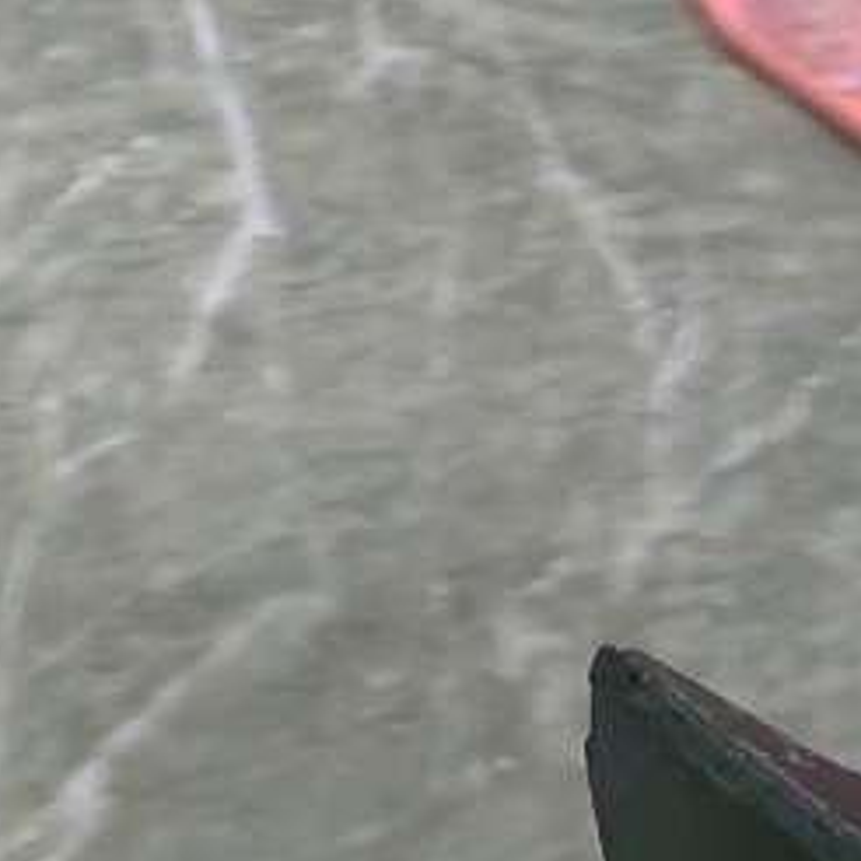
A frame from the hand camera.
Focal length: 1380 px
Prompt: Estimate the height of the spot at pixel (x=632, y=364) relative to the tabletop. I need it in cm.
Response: 0.0

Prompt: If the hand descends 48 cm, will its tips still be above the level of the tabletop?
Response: No

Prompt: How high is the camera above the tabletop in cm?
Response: 37.5

